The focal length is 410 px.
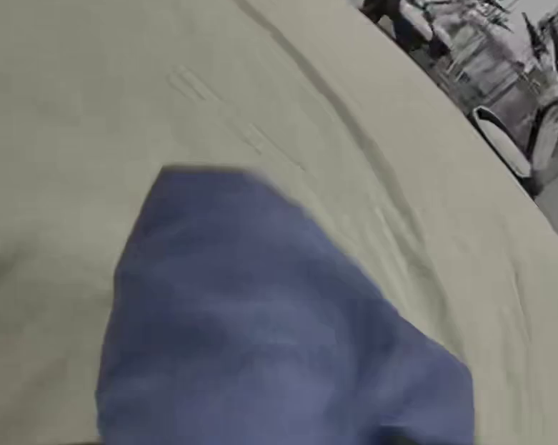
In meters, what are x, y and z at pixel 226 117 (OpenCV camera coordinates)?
(-0.035, -0.071, 0.268)

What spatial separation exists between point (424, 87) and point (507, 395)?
26.49 inches

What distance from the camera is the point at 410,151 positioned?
47.8 cm

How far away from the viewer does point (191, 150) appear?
23.0 cm

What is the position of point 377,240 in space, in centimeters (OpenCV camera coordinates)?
(7.4, 1.3, 30.0)

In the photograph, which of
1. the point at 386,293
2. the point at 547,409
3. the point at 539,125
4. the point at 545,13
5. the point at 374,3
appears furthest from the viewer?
the point at 545,13

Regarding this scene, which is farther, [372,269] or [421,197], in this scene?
[421,197]

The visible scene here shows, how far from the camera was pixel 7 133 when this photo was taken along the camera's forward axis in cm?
15.9

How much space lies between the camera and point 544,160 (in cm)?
240.7

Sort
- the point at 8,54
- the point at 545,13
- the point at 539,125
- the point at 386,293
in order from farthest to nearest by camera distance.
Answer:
1. the point at 545,13
2. the point at 539,125
3. the point at 386,293
4. the point at 8,54

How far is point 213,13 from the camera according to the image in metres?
0.359

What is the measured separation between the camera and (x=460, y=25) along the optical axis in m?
4.177

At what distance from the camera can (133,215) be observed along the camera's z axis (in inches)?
7.00

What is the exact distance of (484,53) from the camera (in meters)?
3.592

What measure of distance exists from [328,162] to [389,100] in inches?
11.39

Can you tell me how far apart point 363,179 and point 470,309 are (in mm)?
159

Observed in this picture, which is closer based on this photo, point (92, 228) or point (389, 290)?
point (92, 228)

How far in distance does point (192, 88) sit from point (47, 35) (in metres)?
0.103

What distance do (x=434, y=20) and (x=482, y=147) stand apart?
4206 millimetres

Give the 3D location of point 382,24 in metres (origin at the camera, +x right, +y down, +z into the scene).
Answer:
(0.922, -1.776, 3.300)

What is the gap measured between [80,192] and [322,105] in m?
0.270

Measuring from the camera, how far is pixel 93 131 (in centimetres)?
19.0

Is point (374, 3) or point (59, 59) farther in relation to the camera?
point (374, 3)
